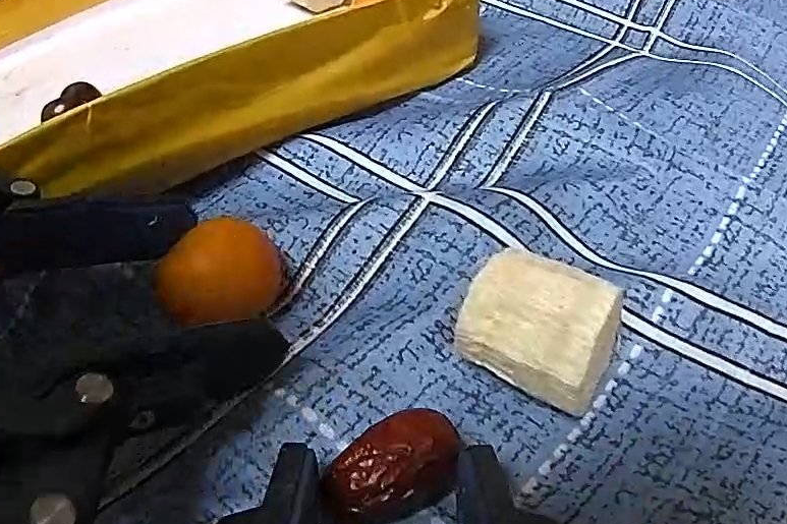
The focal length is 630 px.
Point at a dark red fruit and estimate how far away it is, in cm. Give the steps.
Location: (395, 467)
Edge pixels: (372, 426), (414, 511)
Apparent size = √((414 − 372)² + (511 − 426)²) = 95 px
True size ≈ 1.9 cm
Depth = focal length × true size / apparent size = 630 × 1.9 / 95 = 12.6 cm
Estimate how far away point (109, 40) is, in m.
0.307
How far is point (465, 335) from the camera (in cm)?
13.7
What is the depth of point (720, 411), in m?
0.126
